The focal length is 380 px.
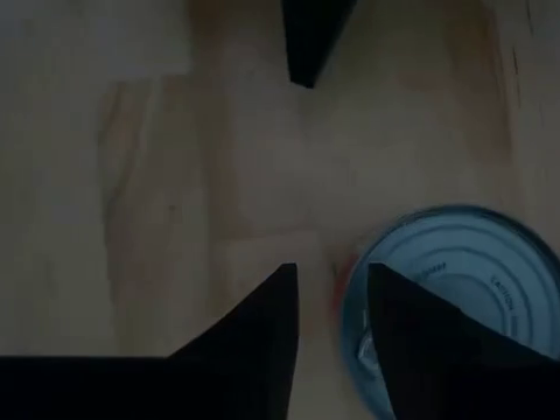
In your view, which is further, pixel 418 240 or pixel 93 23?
pixel 93 23

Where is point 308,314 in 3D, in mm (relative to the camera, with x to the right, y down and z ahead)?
(13, 46, 165)

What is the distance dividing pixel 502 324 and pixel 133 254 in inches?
6.00

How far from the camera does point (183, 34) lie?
18.0 centimetres

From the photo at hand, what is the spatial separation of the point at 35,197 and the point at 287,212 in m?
0.115

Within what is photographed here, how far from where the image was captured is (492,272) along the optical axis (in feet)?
0.439

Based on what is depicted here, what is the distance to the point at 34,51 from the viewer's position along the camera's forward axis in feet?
0.599

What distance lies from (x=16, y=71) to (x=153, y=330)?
0.137 meters

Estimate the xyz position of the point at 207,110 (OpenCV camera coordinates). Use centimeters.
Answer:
(-3.3, -4.6, 17.6)

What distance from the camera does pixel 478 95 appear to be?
0.560 feet

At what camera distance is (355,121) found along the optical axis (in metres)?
0.172

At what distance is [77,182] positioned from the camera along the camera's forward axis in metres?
0.176

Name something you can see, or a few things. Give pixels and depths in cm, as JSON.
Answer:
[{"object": "tin", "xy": [481, 291], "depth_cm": 13.4}]

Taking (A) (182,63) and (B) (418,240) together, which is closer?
(B) (418,240)

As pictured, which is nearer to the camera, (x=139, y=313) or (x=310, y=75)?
(x=310, y=75)

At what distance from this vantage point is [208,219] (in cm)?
17.1

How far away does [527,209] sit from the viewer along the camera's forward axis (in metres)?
0.165

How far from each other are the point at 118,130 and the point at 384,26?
13.3cm
